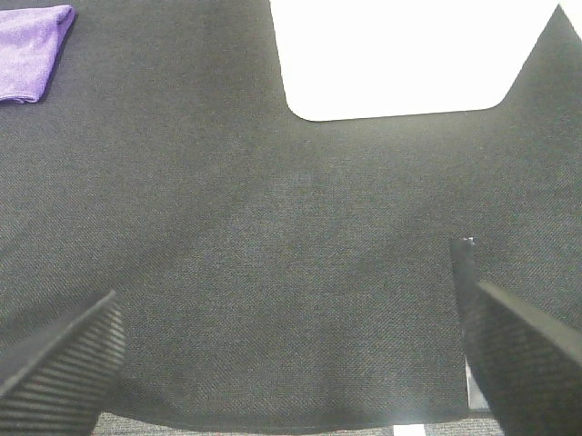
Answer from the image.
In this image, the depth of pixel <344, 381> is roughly 12.6 in.
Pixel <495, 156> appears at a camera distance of 16.8 in.
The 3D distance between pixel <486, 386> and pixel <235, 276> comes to 11.0 in.
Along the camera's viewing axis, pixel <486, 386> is 4.0 in out.
